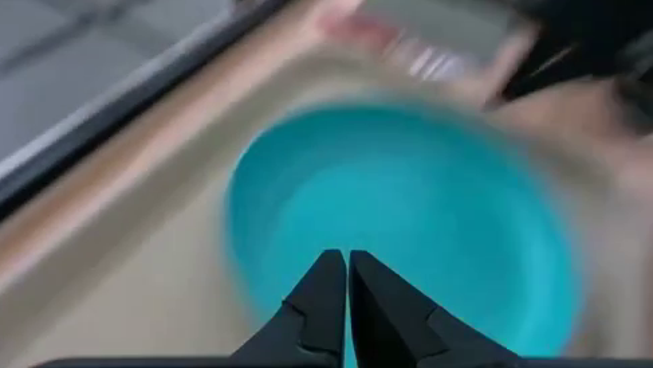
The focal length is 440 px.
In this picture, how far from the camera is the plate @ (423, 233)? Use a full sentence.
From where the picture was taken, the plate @ (423, 233) is about 341 mm away.
Which has the larger distance to the camera, pixel (266, 344) or pixel (354, 113)? Use a full sentence.
Given pixel (266, 344) and pixel (354, 113), the farther one from the lens is pixel (354, 113).
Guess how far pixel (20, 242) is from the lens. Use a full sentence.
Pixel (20, 242) lies at roughly 285 mm from the camera.
Where along the depth axis is pixel (47, 151), counting from the camera? Use a full sentence.
In camera coordinates, pixel (47, 151) has a depth of 328 mm.
